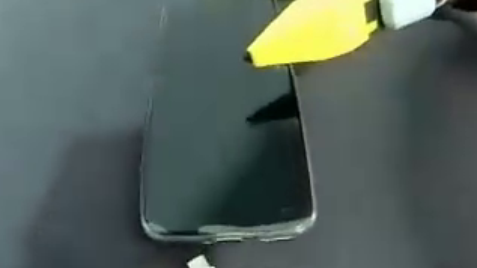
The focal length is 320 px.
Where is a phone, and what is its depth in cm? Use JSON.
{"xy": [224, 170], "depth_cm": 14.6}
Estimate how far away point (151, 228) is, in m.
0.133
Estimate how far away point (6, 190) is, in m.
0.149
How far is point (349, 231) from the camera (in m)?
0.131
